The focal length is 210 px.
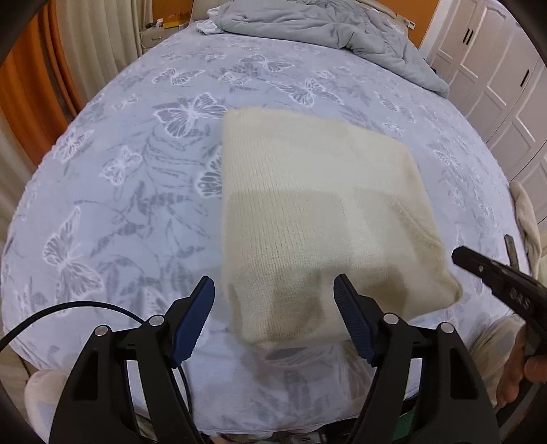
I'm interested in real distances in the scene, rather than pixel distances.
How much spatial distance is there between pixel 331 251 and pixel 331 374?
0.130m

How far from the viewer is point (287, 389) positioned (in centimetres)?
14.8

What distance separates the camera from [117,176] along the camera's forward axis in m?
0.224

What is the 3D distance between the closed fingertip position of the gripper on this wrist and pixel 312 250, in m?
0.032

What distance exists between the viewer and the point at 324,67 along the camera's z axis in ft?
1.721

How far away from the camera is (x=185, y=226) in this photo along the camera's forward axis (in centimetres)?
21.0

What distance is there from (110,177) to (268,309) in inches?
10.57

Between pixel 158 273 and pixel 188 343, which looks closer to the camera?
pixel 188 343

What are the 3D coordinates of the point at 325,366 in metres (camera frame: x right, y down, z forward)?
(0.051, 0.139, 0.162)

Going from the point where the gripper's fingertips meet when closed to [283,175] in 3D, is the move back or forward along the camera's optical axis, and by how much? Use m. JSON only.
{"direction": "forward", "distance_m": 0.038}

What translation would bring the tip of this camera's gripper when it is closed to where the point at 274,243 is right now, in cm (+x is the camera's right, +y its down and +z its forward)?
(0.1, -2.1, 0.6)

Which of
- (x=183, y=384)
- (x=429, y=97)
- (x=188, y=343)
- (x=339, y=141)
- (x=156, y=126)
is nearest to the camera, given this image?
(x=188, y=343)

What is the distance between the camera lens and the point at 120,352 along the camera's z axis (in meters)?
0.054

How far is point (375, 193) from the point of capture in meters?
0.184

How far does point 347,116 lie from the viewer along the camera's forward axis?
37.1cm

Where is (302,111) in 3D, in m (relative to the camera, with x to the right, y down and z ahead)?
(0.054, -0.205, 0.349)

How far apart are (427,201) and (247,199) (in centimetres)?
20.8

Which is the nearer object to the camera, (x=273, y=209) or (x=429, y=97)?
(x=273, y=209)

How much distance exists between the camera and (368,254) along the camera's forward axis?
0.471 ft

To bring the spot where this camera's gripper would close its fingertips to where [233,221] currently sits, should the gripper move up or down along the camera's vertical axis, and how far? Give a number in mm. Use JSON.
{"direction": "up", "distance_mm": 35}

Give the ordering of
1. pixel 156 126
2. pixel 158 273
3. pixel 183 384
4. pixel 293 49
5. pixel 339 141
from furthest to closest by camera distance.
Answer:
pixel 293 49
pixel 156 126
pixel 339 141
pixel 158 273
pixel 183 384

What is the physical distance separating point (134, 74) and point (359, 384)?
2.620 feet

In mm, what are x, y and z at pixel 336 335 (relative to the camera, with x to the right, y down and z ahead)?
(44, 79, 126)

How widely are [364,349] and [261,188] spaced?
12.9 centimetres

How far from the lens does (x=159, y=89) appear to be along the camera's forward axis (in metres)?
0.342

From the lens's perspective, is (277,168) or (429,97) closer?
(277,168)

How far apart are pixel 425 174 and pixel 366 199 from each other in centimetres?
27.4
